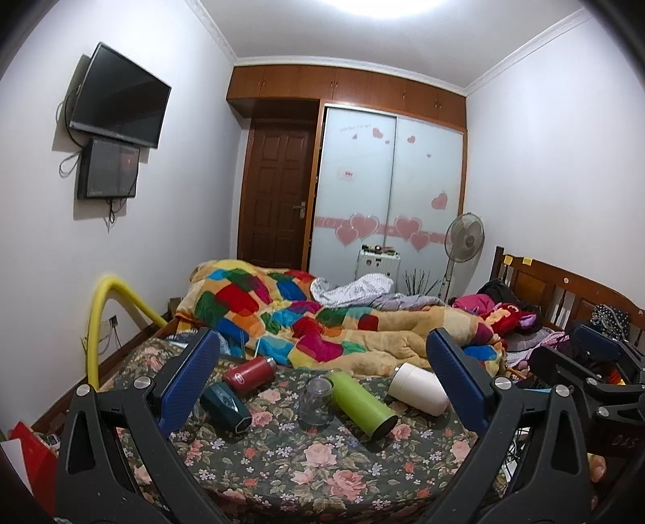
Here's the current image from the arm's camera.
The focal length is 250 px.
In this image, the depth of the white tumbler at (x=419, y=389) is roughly 0.4 meters.
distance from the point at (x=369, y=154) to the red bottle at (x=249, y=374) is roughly 2.3 meters
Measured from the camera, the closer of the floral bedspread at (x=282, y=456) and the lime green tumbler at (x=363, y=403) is the floral bedspread.
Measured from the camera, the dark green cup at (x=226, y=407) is 0.4 meters away.
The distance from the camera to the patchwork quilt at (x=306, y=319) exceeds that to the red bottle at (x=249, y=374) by 0.5 meters.
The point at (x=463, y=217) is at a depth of 1.8 meters.
